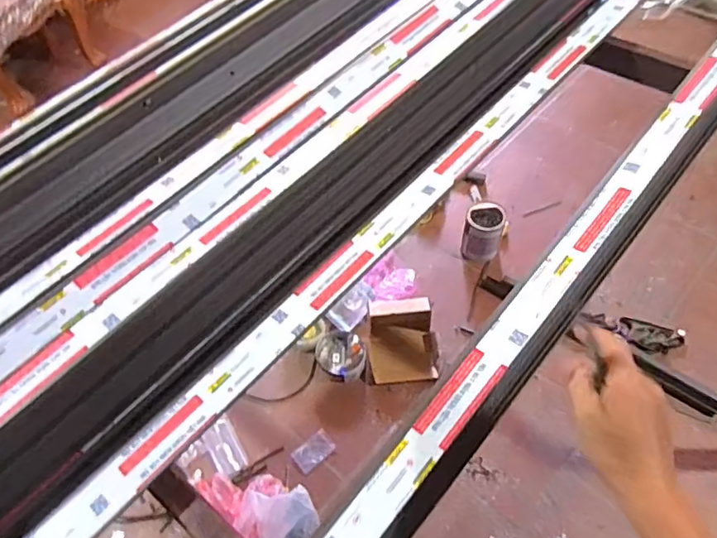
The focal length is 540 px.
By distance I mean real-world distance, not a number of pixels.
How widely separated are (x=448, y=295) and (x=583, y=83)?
1.05 metres

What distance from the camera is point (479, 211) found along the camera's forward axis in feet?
5.83

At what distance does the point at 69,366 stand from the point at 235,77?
612 millimetres

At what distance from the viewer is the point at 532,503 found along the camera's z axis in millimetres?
1378

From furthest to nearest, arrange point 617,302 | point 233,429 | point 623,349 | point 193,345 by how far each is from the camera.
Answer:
point 617,302
point 233,429
point 193,345
point 623,349

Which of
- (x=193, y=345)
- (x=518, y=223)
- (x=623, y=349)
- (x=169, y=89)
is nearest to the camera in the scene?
(x=623, y=349)

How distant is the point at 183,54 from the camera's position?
98.9cm

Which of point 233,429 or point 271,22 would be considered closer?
point 271,22

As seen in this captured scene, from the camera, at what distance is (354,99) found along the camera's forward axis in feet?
2.68

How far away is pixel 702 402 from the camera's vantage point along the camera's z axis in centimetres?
152.7

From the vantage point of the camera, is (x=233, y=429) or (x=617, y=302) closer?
(x=233, y=429)

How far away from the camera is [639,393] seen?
1.525 feet

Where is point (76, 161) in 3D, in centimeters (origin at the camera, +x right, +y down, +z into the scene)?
(-44.6, -16.9, 82.9)

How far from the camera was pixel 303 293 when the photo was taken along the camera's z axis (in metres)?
0.72

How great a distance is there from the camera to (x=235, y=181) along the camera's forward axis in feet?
2.36

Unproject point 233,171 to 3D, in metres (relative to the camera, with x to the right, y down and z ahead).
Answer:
(-0.172, -0.132, 0.731)

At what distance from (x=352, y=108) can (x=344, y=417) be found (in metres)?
0.96

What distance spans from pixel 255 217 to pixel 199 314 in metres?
0.14

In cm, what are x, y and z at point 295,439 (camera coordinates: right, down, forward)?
(-17.7, 47.8, 146.7)

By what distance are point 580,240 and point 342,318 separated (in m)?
1.07

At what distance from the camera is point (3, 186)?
0.78 metres

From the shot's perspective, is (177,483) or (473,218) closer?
(177,483)

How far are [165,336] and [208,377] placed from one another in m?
0.07
